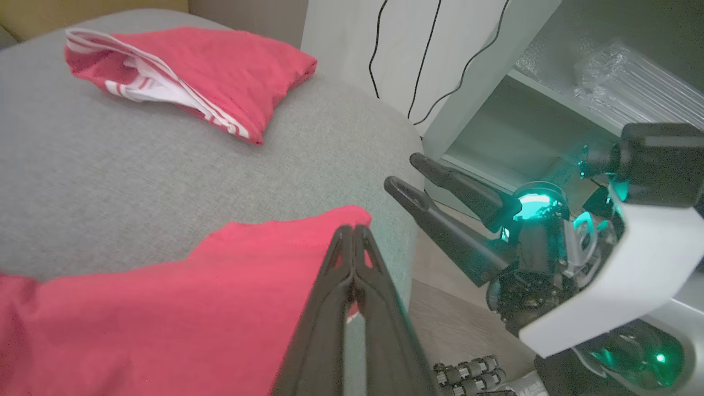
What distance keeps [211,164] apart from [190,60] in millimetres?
119

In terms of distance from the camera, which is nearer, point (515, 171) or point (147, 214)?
point (147, 214)

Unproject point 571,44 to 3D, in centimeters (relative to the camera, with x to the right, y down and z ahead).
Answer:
(53.5, -40.3, 62.3)

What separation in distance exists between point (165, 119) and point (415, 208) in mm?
245

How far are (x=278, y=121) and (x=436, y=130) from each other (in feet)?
1.928

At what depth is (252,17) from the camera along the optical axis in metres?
0.600

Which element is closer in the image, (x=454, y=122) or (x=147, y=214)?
(x=147, y=214)

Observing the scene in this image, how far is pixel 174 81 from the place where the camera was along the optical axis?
24.2cm

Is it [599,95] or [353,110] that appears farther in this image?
[599,95]

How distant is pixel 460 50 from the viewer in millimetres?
703

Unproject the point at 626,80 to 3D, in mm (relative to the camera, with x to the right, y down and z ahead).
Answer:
(673, -318, 617)

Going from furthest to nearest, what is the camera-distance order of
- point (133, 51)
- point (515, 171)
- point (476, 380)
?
point (515, 171) → point (476, 380) → point (133, 51)

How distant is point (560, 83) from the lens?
2.210 feet

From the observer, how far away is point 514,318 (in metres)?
0.139

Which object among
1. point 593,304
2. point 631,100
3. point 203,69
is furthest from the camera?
point 631,100

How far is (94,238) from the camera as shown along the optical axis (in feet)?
0.555

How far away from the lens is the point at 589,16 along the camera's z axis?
0.596 m

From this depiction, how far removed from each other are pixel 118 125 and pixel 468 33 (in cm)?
77.1

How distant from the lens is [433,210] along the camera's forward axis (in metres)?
0.153

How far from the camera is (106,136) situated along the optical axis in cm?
21.5

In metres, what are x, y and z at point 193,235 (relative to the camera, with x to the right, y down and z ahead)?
(-0.117, 0.019, 0.196)

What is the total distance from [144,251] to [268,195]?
0.101m
